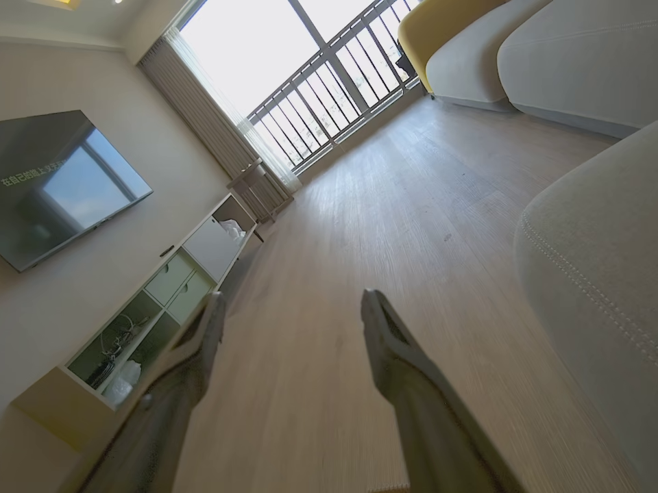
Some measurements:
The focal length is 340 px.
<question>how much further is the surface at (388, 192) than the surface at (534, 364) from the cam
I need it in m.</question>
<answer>1.19 m.</answer>
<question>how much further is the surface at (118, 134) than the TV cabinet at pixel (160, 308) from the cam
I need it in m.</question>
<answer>0.88 m.</answer>
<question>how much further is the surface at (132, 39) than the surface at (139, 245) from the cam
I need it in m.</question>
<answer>0.94 m.</answer>
